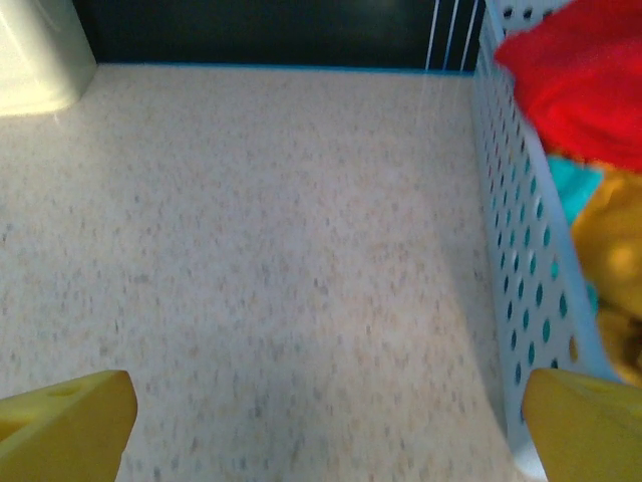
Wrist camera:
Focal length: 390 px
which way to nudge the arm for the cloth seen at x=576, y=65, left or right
Right.

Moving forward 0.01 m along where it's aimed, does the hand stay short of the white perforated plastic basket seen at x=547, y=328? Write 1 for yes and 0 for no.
1

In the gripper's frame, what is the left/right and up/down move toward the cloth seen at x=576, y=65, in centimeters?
Right 9.4 cm; up 6.8 cm.

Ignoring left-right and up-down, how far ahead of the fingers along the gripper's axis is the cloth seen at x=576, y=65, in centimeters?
~9.3 cm.

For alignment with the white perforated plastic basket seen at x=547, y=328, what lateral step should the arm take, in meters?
Right 0.073 m.

